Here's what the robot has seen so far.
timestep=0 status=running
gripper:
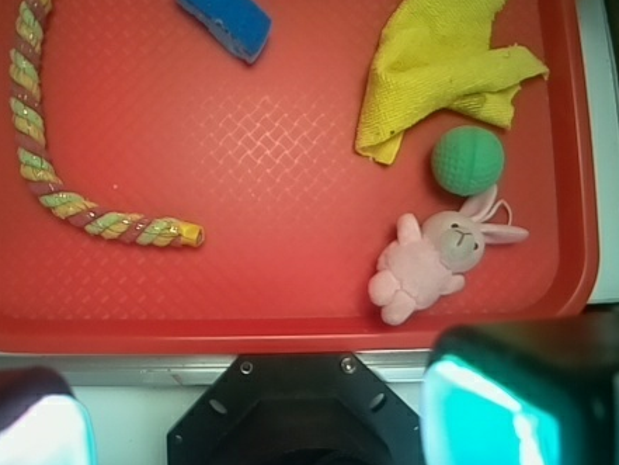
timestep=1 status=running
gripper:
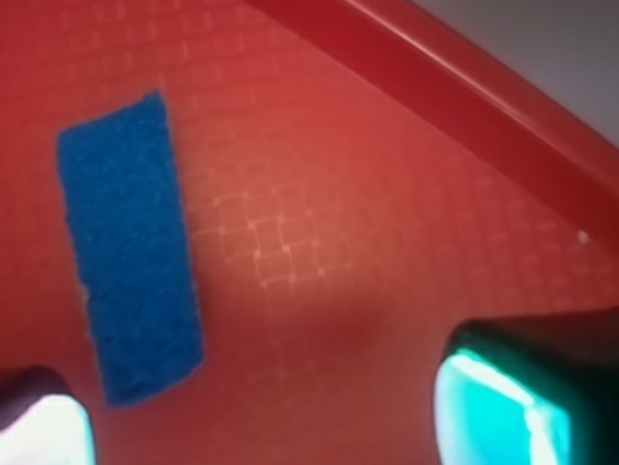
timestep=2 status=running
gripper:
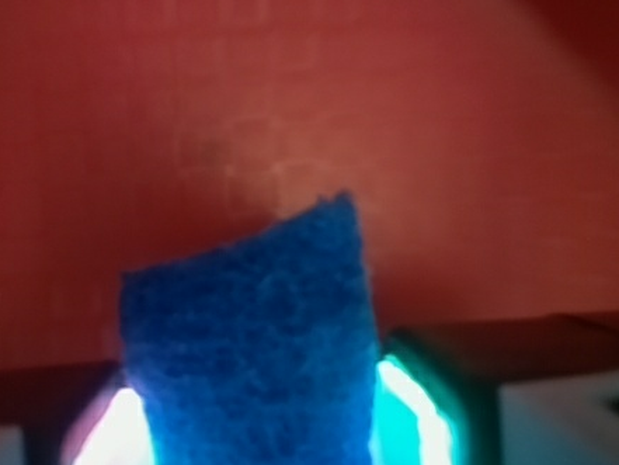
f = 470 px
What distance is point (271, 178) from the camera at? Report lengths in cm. Roughly 8.9 centimetres.
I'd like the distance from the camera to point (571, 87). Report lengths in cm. Roughly 9.7 centimetres.
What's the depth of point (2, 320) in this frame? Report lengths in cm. Roughly 8.2 centimetres.
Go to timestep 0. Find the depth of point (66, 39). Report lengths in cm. Roughly 28.2 centimetres.
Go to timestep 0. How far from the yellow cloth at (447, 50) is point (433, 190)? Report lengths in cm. Roughly 9.2 centimetres.
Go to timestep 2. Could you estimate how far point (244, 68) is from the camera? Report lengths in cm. Roughly 8.7 centimetres.
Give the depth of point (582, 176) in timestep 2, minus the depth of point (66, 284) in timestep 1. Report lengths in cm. -2.2 centimetres.
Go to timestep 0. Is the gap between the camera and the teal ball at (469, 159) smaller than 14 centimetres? Nope.
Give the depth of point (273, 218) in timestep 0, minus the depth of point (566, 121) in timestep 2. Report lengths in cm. 19.5 centimetres.
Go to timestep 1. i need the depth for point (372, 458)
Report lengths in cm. Roughly 13.0 centimetres.
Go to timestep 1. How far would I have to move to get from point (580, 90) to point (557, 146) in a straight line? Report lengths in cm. Roughly 2.7 centimetres.
